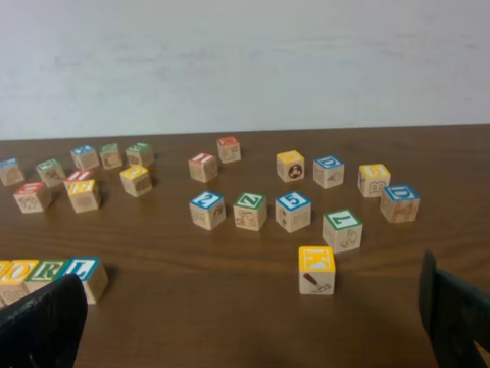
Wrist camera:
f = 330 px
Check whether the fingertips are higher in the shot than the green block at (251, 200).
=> No.
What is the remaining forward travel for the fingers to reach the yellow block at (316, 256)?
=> Estimated 0.166 m.
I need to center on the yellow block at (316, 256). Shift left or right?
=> The answer is right.
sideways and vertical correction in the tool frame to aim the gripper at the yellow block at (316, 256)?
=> Go 0.060 m right and 0.108 m down.
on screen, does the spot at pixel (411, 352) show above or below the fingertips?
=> The spot at pixel (411, 352) appears below the fingertips in the photo.
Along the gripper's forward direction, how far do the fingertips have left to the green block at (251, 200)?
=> Around 0.260 m forward.
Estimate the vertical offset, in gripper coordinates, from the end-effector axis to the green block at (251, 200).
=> It's 0.103 m down.
